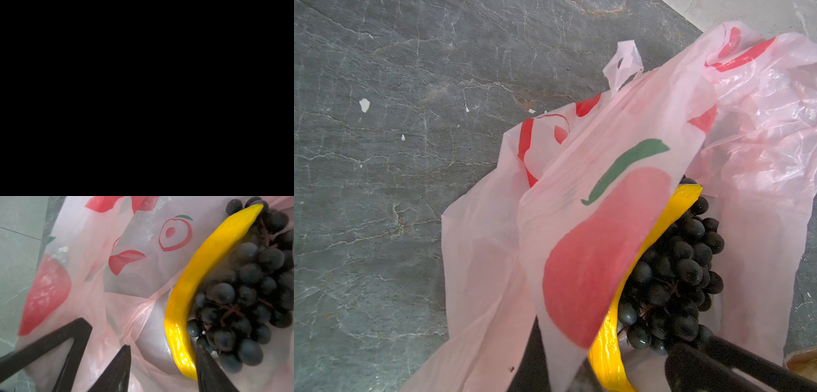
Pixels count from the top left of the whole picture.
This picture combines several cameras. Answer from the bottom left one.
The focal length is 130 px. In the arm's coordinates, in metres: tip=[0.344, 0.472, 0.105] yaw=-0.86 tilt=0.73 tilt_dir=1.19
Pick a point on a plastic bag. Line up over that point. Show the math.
Plastic bag: at (146, 279)
Going straight down, the gripper lands at: (183, 331)
Gap right in the picture ~ -0.064 m
Gap up in the picture ~ 0.063 m
Picture right, in the arm's axes = (cos(yaw), sin(yaw)) = (cos(-0.86), sin(-0.86)) = (0.652, -0.758)
Picture up, in the arm's axes = (-sin(yaw), cos(yaw)) = (0.758, 0.652)
Move = gap right * picture right + gap up * picture up = -0.064 * (0.652, -0.758) + 0.063 * (0.758, 0.652) = (0.006, 0.090) m
New position = tip + move = (0.344, 0.472) + (0.006, 0.090) = (0.350, 0.562) m
Distance to move = sqrt(0.006**2 + 0.090**2) = 0.090 m
Lined up before moving (within 0.02 m)? 0.090 >= 0.02, so no
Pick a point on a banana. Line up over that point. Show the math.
Banana: at (208, 259)
Going straight down, the gripper lands at: (183, 331)
Gap right in the picture ~ 0.031 m
Gap up in the picture ~ 0.073 m
Picture right, in the arm's axes = (cos(yaw), sin(yaw)) = (cos(-0.86), sin(-0.86)) = (0.652, -0.758)
Picture up, in the arm's axes = (-sin(yaw), cos(yaw)) = (0.758, 0.652)
Move = gap right * picture right + gap up * picture up = 0.031 * (0.652, -0.758) + 0.073 * (0.758, 0.652) = (0.076, 0.024) m
New position = tip + move = (0.344, 0.472) + (0.076, 0.024) = (0.420, 0.496) m
Distance to move = sqrt(0.076**2 + 0.024**2) = 0.080 m
Lined up before moving (within 0.02 m)? 0.080 >= 0.02, so no
